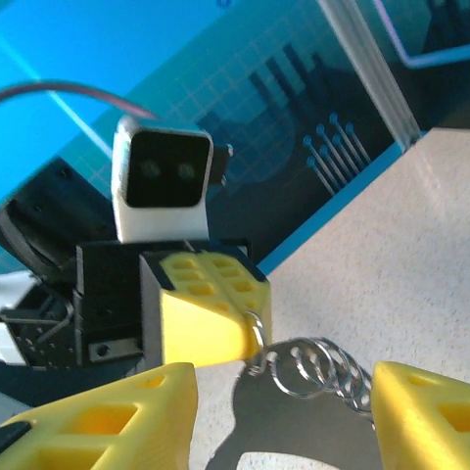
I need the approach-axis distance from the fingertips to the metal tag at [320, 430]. 223 millimeters
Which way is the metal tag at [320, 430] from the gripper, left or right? right
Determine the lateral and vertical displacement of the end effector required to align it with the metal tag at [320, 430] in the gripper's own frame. right 46 millimeters, then down 313 millimeters
